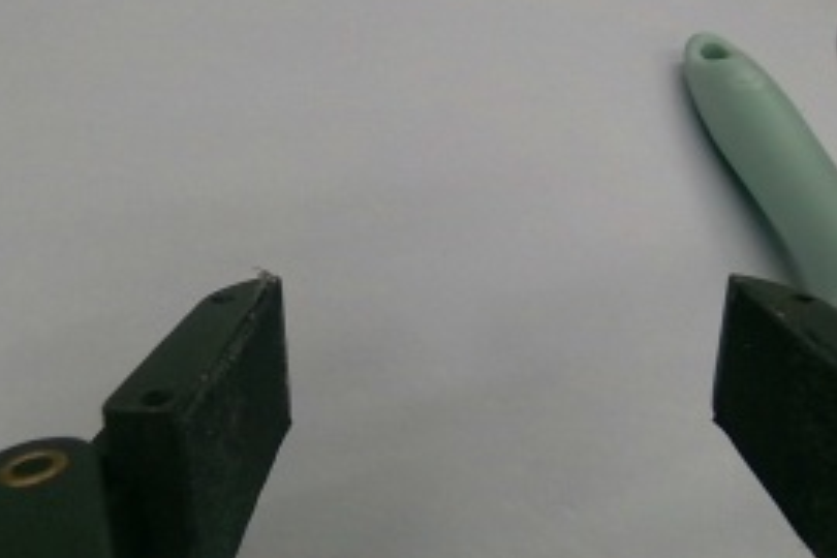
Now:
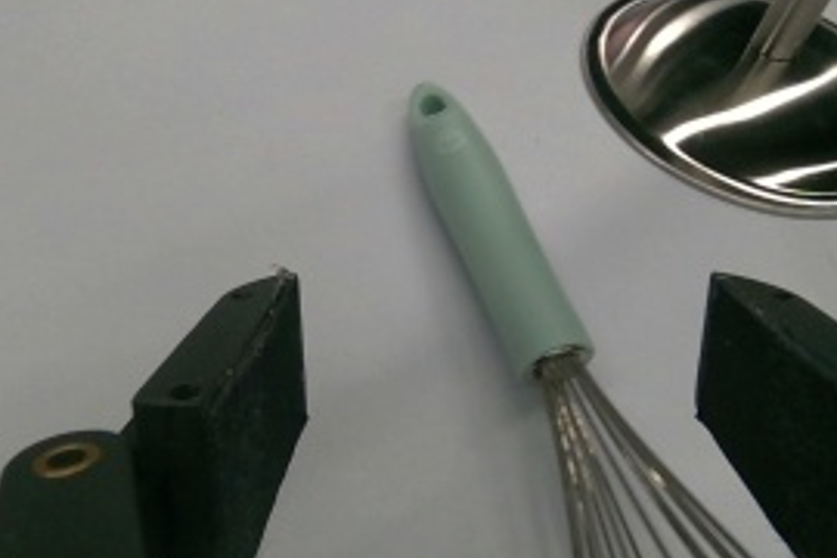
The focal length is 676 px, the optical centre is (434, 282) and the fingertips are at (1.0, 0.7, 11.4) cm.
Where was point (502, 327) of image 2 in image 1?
[801, 254]
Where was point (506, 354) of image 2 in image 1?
[806, 282]
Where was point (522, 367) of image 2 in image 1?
out of view
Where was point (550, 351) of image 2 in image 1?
out of view
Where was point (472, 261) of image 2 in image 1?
[768, 191]
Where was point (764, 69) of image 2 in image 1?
out of view
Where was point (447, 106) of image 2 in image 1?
[731, 54]
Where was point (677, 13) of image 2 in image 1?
out of view
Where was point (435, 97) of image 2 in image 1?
[716, 45]
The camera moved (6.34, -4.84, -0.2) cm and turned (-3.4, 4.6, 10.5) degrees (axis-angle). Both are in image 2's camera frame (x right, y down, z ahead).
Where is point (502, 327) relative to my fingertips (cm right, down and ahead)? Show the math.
Same point in image 1: (801, 254)
Lens distortion: small
With the camera's turn undone = (801, 254) rotated by (3.4, -4.6, -10.5) degrees = (722, 156)
Parallax in x = 722 - 502 = 220 px
Pixels from centre = 722 - 434 = 288 px
Depth = (focal length * move right - pixels from centre * move ahead) / parallax = (676 * 6.34 - 288 * (-0.2)) / 220 = (4285.84 - (-57.6)) / 220 = 4343.44 / 220 = 19.7 cm
Right of the camera = (x - centre x) * depth / focal length = (502 - 434) * 19.7 / 676 = 2.0 cm
Down from the camera = (y - centre y) * depth / focal length = (327 - 282) * 19.7 / 676 = 1.3 cm
From the fingertips = (right, down, depth) - fingertips = (2.0, 1.3, 19.7) - (1.0, 0.7, 11.4) = (1.0, 0.6, 8.3) cm
Between the fingers? no
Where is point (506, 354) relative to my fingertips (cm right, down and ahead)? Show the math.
Same point in image 1: (806, 282)
Lens distortion: small
With the camera's turn undone = (806, 282) rotated by (3.4, -4.6, -10.5) degrees = (730, 182)
Parallax in x = 730 - 506 = 224 px
Pixels from centre = 730 - 434 = 296 px
Depth = (focal length * move right - pixels from centre * move ahead) / parallax = (676 * 6.34 - 296 * (-0.2)) / 224 = (4285.84 - (-59.2)) / 224 = 4345.04 / 224 = 19.4 cm
Right of the camera = (x - centre x) * depth / focal length = (506 - 434) * 19.4 / 676 = 2.1 cm
Down from the camera = (y - centre y) * depth / focal length = (354 - 282) * 19.4 / 676 = 2.1 cm
From the fingertips = (right, down, depth) - fingertips = (2.1, 2.1, 19.4) - (1.0, 0.7, 11.4) = (1.1, 1.4, 8.0) cm
Between the fingers? no
